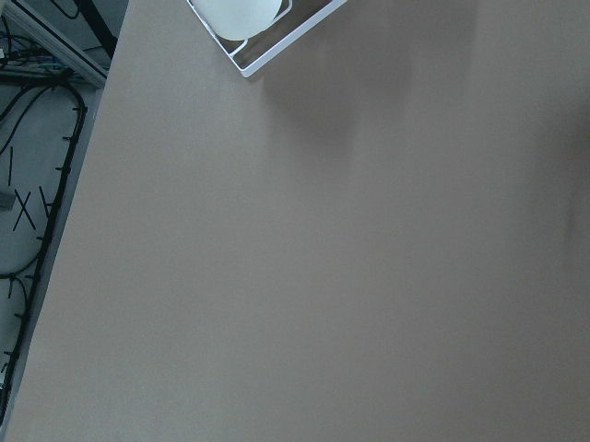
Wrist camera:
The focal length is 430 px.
- Point (289,19) and point (528,290): which one is nearer to the camera?
- point (528,290)
- What distance separates point (437,250) from the camera?
- 15.5 inches
- please estimate depth for point (383,344)
- 15.3 inches
- Tell me the distance between point (558,215) and point (289,19).
- 13.0 inches
- I need to know: is point (467,124) over 9 inches from the camera? True or false?
- true
- I want to know how far point (383,344) is from point (182,287).
- 8.0 inches
- Give the depth of point (182,287) relative to the camera.
- 17.1 inches
- From the camera, how far is point (558,215)?
- 15.0 inches
